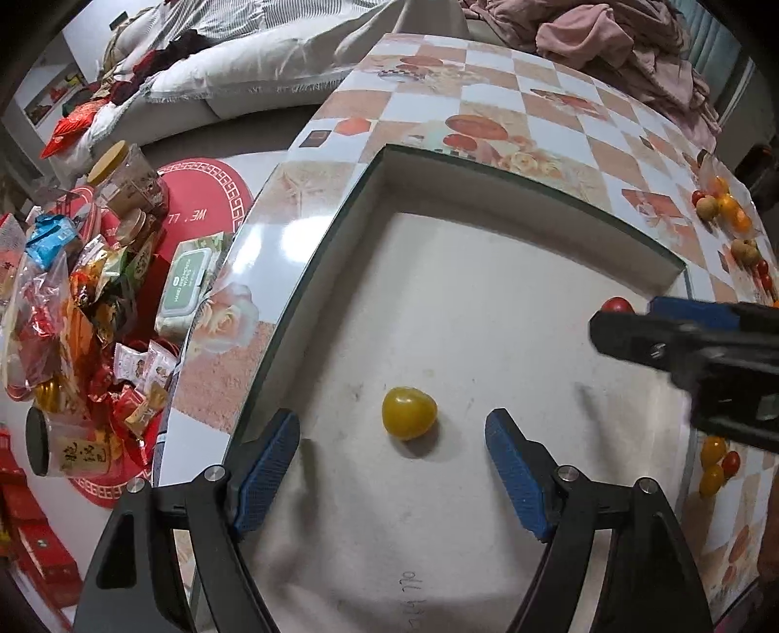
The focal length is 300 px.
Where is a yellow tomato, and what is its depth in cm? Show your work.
Pixel: (409, 412)
Edge pixels: (395, 436), (419, 390)
Size in pixels = √((419 - 395)² + (436 - 390)²) = 52 px
Real size ≈ 2.1 cm
Depth = focal length × real size / size in pixels = 300 × 2.1 / 52 = 12.1 cm
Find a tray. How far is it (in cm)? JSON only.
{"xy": [458, 280], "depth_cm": 15.3}
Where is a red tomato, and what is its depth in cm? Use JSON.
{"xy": [615, 304], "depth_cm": 12.7}
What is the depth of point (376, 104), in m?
0.218
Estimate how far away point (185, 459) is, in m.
0.128
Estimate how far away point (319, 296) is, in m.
0.139
